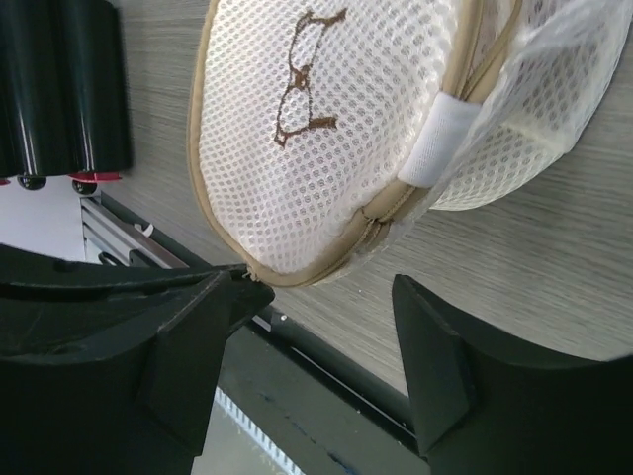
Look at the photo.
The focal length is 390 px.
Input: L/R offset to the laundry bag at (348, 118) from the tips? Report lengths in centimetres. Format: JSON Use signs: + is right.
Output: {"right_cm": 1.3}
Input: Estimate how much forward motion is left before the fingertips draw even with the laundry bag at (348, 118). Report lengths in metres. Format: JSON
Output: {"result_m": 0.036}
